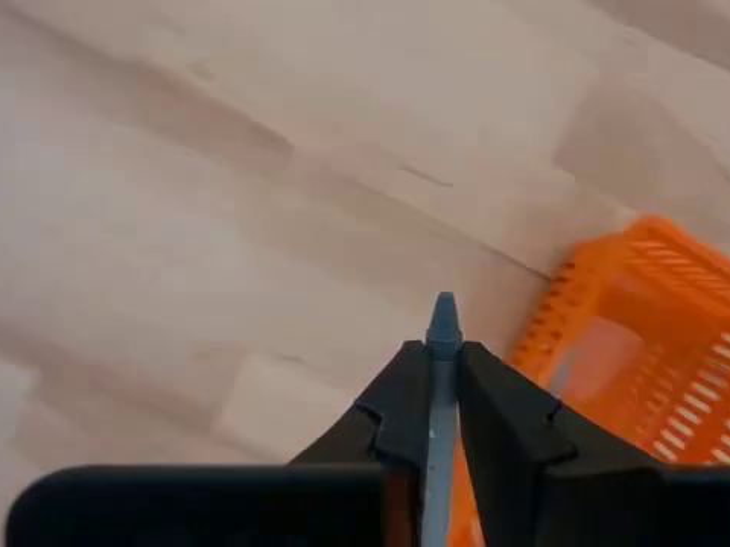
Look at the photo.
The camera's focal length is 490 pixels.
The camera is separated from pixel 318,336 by 22.9 centimeters.
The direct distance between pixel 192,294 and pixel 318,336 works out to 5.9 centimeters.
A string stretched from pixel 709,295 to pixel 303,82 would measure 20.2 centimeters.
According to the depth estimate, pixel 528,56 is 21.0 centimeters from the camera.
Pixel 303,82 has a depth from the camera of 20.9 centimeters.
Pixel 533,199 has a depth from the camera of 22.1 centimeters.
